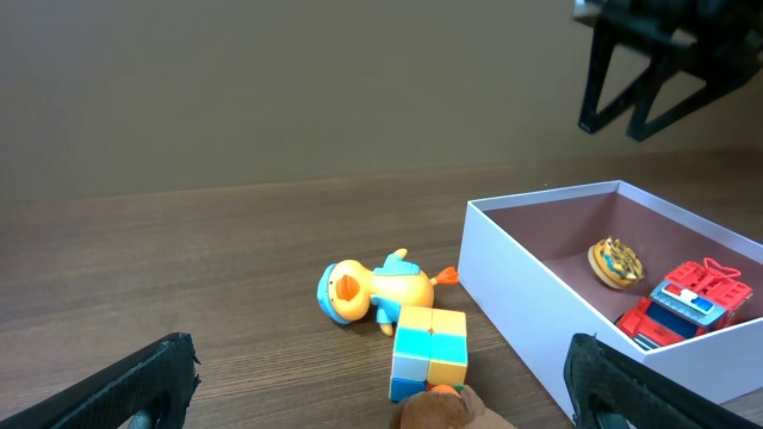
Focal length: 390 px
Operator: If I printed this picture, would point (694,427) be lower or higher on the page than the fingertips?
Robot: lower
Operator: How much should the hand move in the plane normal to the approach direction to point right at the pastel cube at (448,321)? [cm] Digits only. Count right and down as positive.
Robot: 4.9, 12.2
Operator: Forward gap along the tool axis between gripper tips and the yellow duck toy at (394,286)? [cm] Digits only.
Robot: 19.6
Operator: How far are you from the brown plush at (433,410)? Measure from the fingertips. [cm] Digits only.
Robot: 13.6
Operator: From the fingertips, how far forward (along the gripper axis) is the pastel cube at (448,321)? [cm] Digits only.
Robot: 15.0
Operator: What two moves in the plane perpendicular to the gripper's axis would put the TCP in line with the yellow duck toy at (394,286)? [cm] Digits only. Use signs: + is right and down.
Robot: 1.0, 12.5
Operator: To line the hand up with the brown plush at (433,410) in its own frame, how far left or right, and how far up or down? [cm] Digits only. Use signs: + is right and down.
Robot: 2.8, 11.3
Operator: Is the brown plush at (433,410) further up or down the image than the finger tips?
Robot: down
